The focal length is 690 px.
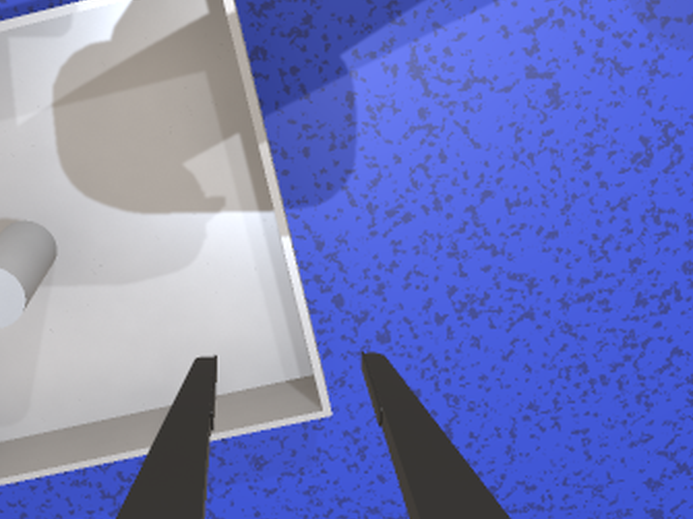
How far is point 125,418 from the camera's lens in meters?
0.351

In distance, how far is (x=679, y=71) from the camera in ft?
1.064

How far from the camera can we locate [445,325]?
1.185 ft

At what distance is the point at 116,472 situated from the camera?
0.371m

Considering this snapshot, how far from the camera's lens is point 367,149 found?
0.318 metres

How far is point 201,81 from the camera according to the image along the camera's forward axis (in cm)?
29.0

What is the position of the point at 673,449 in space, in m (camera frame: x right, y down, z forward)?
(0.171, 0.099, 0.412)

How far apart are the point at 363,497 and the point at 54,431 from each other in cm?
17.0

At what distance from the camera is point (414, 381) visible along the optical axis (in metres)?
0.372

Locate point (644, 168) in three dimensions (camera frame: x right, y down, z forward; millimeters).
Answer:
(136, -44, 341)

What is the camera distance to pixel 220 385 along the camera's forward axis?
354 millimetres
